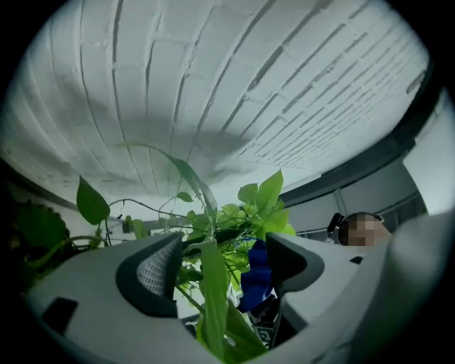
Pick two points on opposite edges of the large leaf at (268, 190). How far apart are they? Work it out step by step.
True size: about 19.0 cm
Opposite edges: (261, 216), (274, 173)
Size in pixels = sqrt((274 - 261)^2 + (216 - 173)^2) = 45 px
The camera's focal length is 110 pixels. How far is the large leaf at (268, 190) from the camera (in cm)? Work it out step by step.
Depth = focal length * true size / size in pixels = 110 * 19.0 / 45 = 46.4 cm
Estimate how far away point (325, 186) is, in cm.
167.6
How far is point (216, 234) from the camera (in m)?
0.495
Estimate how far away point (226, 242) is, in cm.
47.9
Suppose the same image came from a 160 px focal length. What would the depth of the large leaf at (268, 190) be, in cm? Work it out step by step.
Depth = focal length * true size / size in pixels = 160 * 19.0 / 45 = 67.6 cm
